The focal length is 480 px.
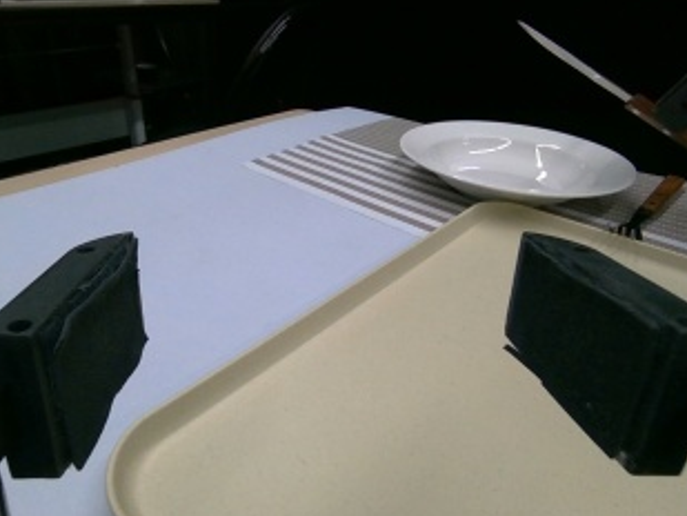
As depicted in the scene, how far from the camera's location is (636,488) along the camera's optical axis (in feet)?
0.704

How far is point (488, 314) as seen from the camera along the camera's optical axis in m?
0.312

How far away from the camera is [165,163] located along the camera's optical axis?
0.500 meters

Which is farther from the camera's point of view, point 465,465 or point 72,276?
point 465,465

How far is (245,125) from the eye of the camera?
2.120 ft

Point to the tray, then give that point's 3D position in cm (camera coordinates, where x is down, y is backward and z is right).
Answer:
(399,361), at (5.6, -26.6, 2.9)

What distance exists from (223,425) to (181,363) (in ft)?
0.168

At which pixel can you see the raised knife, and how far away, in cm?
(632, 98), 40.1 cm

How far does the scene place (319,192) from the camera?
0.460 meters

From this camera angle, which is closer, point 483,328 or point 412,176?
point 483,328

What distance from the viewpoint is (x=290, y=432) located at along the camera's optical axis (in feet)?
0.715

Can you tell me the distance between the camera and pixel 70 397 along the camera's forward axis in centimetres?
6.9

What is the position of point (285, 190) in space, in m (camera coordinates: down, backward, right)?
(-0.065, -0.459, -0.056)

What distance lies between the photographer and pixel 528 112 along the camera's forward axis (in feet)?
2.330

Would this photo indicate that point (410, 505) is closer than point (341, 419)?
Yes

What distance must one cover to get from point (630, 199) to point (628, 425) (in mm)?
485

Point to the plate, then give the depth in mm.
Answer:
[516,161], 540 mm

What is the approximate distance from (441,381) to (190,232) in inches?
8.89

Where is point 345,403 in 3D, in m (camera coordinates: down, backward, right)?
(0.071, -0.236, 0.001)

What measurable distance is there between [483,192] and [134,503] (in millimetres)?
355
